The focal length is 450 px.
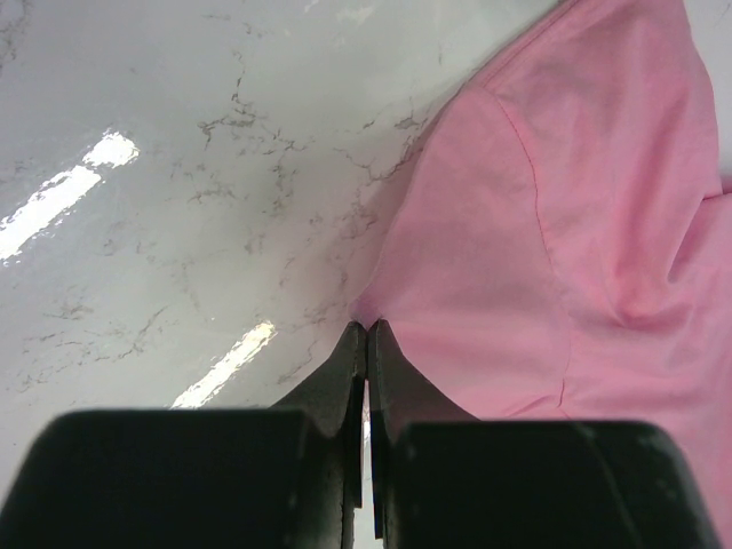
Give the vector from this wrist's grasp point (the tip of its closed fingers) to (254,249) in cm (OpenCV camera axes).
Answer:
(-5.4, -3.1, 6.1)

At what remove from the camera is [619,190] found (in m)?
0.280

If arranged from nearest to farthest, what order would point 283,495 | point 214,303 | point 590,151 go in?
point 283,495 < point 214,303 < point 590,151

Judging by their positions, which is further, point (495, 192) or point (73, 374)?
point (495, 192)

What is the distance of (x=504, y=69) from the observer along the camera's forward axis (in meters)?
0.244

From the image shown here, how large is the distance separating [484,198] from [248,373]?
0.504 ft

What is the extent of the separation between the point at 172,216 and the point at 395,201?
109 mm

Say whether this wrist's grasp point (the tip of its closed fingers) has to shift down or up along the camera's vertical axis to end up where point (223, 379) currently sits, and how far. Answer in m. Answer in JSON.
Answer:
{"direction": "down", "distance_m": 0.031}

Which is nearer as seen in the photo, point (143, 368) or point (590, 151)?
point (143, 368)

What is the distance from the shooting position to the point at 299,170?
0.213 meters

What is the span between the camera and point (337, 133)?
0.715ft

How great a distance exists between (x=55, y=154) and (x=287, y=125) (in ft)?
0.306

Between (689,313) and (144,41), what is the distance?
371mm

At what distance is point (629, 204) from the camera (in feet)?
0.939

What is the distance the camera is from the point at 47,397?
184 mm

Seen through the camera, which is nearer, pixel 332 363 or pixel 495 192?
pixel 332 363

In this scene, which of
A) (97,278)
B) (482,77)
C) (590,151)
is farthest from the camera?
(590,151)

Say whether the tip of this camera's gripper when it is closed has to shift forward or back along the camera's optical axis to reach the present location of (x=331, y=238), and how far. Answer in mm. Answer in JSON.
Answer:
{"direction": "forward", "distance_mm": 77}

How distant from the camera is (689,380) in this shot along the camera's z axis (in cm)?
35.1

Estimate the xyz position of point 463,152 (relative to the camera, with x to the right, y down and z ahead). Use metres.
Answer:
(0.049, -0.066, 0.239)

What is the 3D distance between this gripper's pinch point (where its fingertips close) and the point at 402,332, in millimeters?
64

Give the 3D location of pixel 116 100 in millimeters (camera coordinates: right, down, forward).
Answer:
(-102, -70, 176)

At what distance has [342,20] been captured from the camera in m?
0.209

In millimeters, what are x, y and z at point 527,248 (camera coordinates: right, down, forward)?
(91, -16, 261)

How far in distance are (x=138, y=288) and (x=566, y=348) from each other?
0.808 feet

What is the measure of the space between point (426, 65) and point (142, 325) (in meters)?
0.187

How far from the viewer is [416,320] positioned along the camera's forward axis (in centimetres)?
21.5
